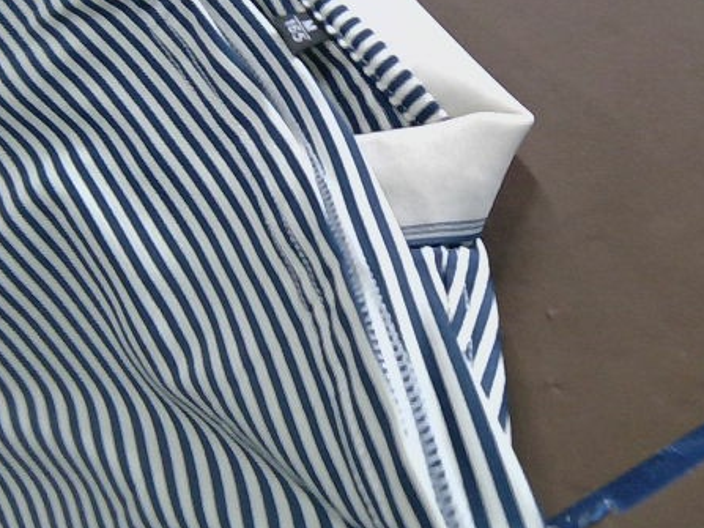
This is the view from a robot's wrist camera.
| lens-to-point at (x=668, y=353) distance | 0.247 m. |
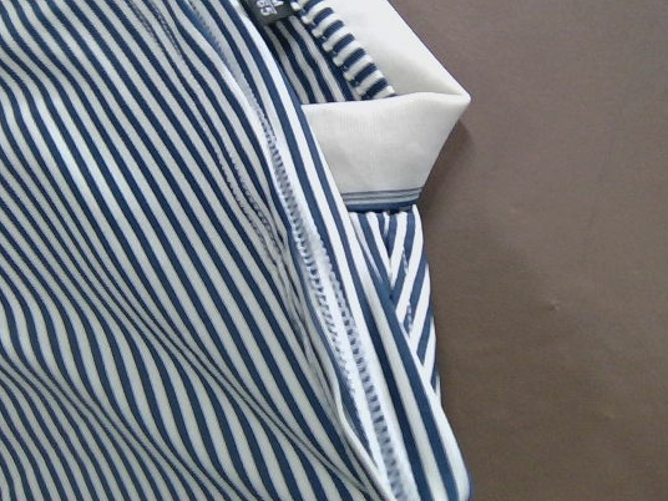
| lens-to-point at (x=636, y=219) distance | 0.194 m. |
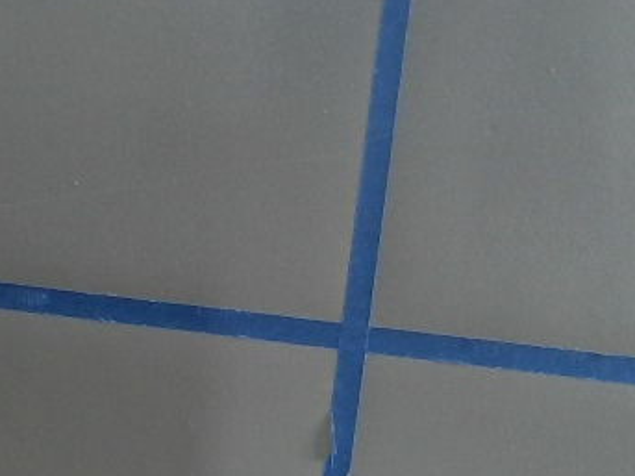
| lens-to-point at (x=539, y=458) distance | 0.320 m. |
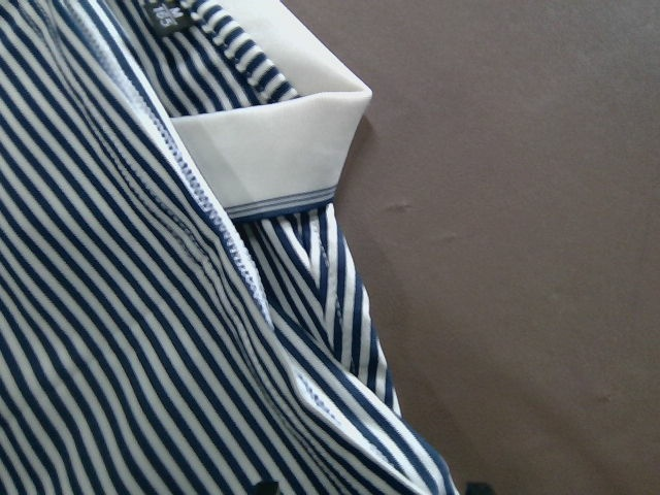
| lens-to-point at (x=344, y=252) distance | 0.160 m. |
